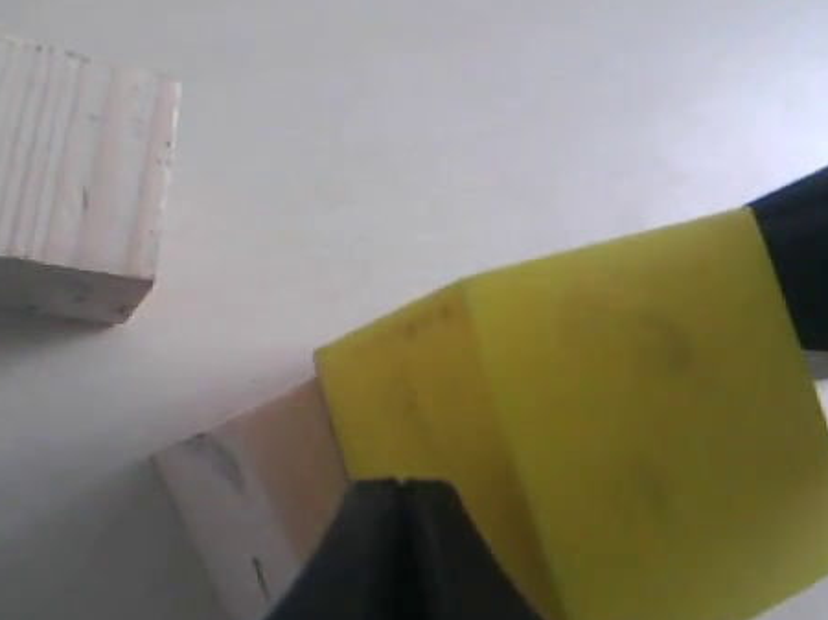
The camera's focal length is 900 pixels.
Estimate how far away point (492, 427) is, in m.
0.121
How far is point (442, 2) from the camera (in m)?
0.316
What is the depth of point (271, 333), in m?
0.261
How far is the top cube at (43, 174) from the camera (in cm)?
21.5
